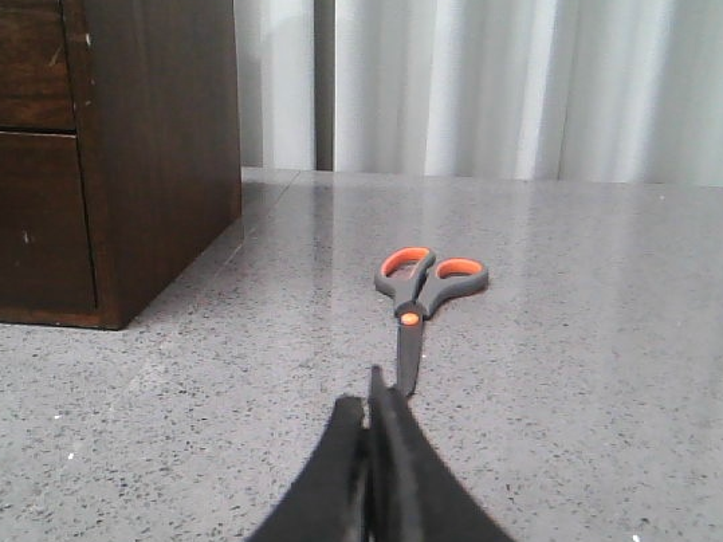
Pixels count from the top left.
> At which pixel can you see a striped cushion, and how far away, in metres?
I can't answer that: there isn't a striped cushion in the photo.
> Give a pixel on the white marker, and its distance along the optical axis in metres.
No white marker in view, so I can't say.
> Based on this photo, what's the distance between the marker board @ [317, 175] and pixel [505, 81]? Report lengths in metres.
I can't see the marker board here.
